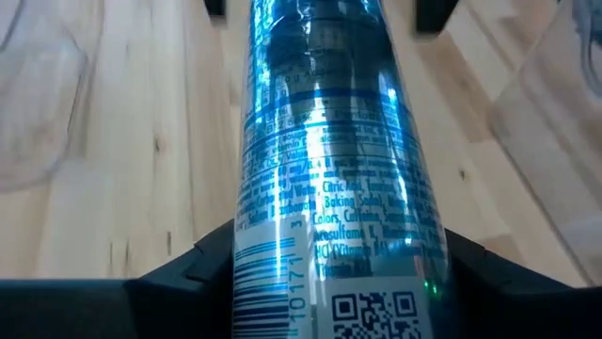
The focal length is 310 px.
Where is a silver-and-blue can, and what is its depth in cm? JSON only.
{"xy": [343, 273], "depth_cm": 5.7}
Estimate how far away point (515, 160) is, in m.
0.236
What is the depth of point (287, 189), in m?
0.066
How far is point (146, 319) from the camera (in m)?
0.039
